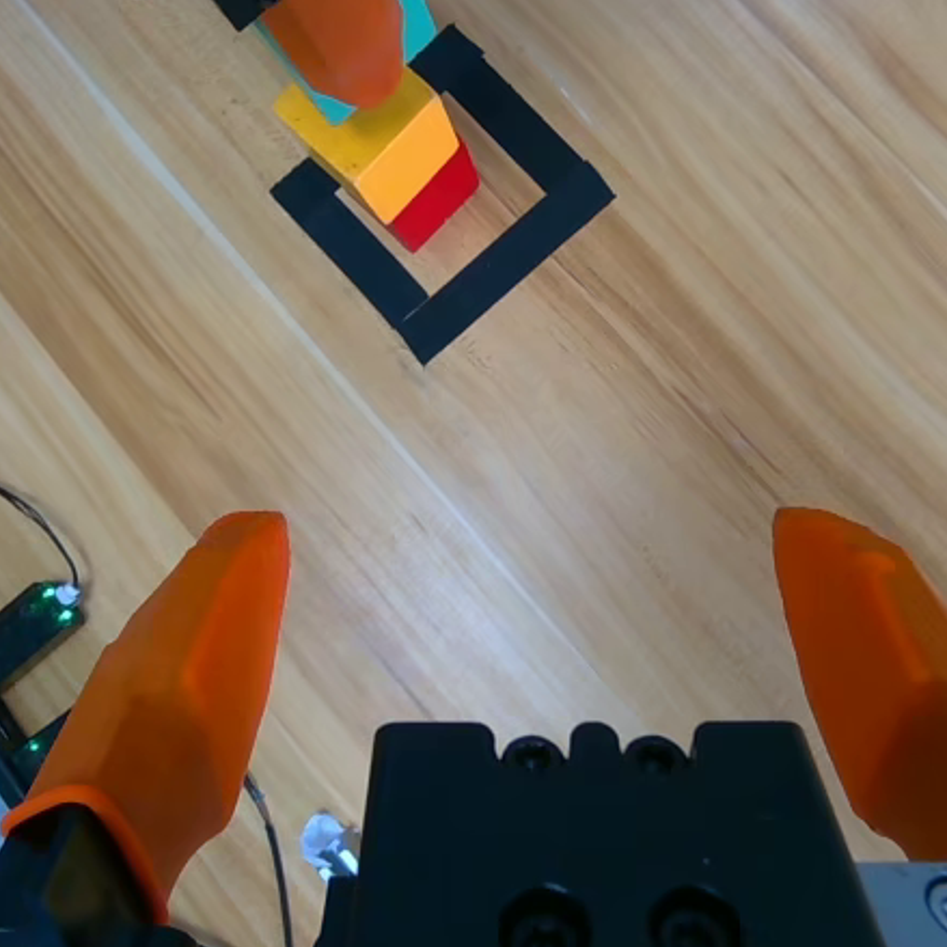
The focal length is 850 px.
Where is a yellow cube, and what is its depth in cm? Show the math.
Position in the image: (385, 152)
Opposite edges: (327, 167), (417, 77)
Size in pixels = √((417 - 327)² + (167 - 77)²) = 127 px
True size ≈ 4.0 cm
Depth = focal length · true size / size in pixels = 850 · 4.0 / 127 = 26.8 cm
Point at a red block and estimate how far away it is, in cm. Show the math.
Position in the image: (451, 184)
Opposite edges: (401, 243), (472, 162)
Size in pixels = √((472 - 401)² + (243 - 162)²) = 108 px
True size ≈ 4.1 cm
Depth = focal length · true size / size in pixels = 850 · 4.1 / 108 = 32.3 cm
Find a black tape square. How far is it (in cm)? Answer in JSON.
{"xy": [458, 70], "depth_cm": 34.8}
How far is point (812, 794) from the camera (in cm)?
7.6
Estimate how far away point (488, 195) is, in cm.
34.3
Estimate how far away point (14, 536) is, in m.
0.363
